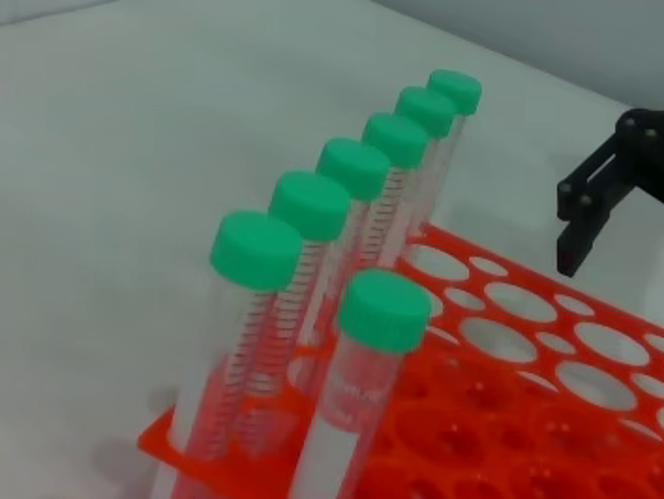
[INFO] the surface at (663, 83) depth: 916 millimetres
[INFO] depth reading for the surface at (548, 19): 930 millimetres
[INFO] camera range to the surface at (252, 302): 275 millimetres
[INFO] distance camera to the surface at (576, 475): 339 millimetres
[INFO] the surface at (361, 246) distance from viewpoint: 364 millimetres
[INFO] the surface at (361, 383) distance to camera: 271 millimetres
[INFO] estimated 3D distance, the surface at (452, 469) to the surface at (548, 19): 670 millimetres
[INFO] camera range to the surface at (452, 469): 324 millimetres
